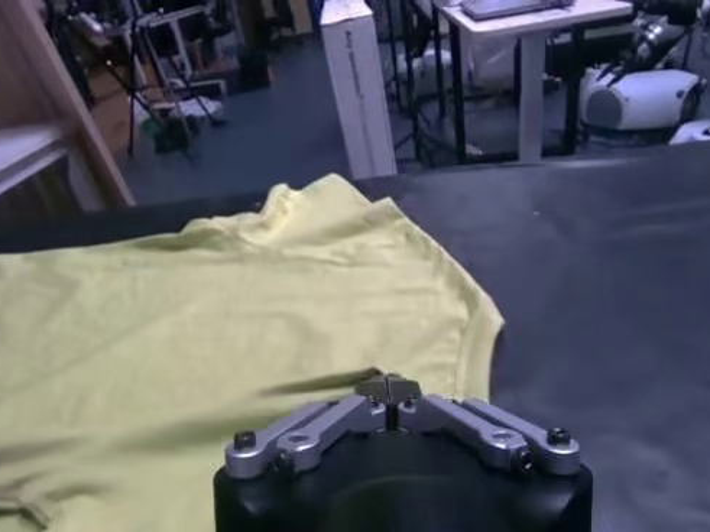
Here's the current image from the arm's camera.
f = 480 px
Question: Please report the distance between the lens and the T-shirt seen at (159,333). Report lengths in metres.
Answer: 0.37

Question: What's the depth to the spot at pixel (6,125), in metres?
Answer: 1.41

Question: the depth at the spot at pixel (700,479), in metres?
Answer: 0.21

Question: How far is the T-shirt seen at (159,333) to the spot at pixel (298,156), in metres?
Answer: 2.76

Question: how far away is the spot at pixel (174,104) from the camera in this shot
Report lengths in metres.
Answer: 3.99

